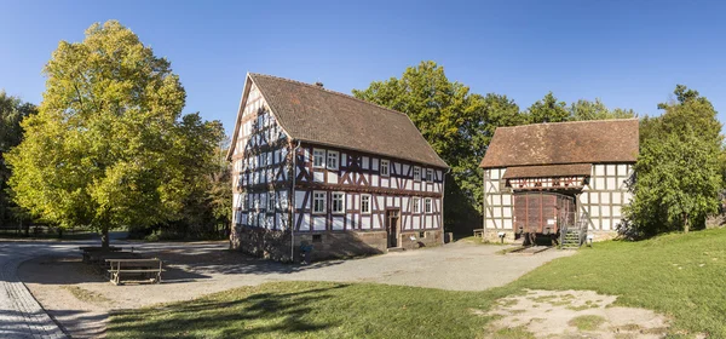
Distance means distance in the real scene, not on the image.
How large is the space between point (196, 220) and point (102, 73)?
21.7 m

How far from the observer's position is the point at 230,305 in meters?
12.2

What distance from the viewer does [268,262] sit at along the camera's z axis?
24.6 metres

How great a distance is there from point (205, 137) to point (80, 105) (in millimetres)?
6841

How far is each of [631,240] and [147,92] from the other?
101 feet

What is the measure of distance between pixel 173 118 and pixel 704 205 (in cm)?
2897

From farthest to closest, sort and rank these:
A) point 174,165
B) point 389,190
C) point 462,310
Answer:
point 389,190, point 174,165, point 462,310

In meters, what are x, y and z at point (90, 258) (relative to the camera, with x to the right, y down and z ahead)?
(-12.28, 4.00, 20.78)

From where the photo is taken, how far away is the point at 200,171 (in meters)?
33.1

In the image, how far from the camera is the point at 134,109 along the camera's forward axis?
63.6 ft

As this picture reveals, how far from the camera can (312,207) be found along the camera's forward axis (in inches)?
985

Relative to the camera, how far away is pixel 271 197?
2639cm

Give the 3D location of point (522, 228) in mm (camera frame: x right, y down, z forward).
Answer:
(10631, 3921, 30859)

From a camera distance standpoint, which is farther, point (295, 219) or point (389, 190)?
point (389, 190)

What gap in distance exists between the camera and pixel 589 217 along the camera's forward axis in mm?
32531

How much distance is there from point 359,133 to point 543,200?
498 inches

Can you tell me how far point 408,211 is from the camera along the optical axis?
32219 mm

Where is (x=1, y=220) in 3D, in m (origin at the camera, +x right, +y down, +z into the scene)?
(-30.79, 4.38, 39.38)

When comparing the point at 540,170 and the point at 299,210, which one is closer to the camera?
the point at 299,210

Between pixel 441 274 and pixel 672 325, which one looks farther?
pixel 441 274

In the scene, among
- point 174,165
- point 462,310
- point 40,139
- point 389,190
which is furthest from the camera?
point 389,190

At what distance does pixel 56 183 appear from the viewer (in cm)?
1745

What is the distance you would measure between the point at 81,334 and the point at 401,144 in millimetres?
25079
